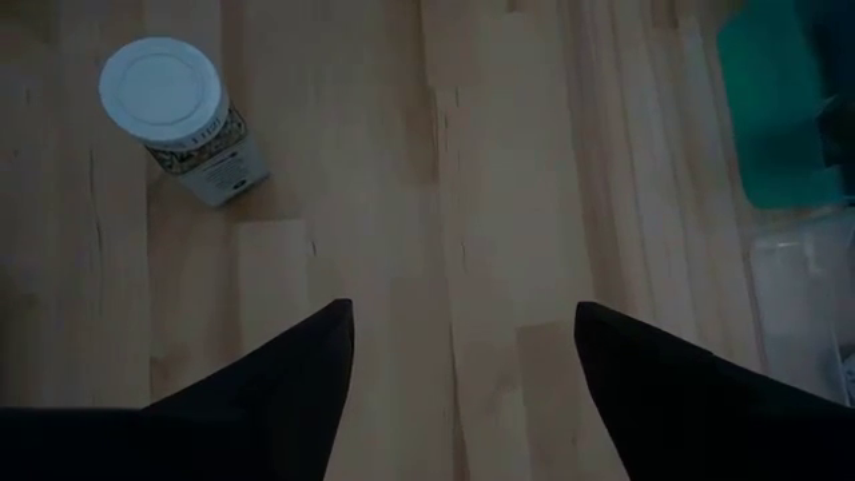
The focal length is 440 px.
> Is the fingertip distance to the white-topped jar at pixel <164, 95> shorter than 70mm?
nope
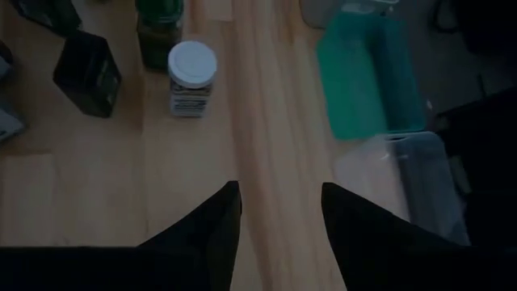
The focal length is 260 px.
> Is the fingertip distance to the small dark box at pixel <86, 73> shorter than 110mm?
nope
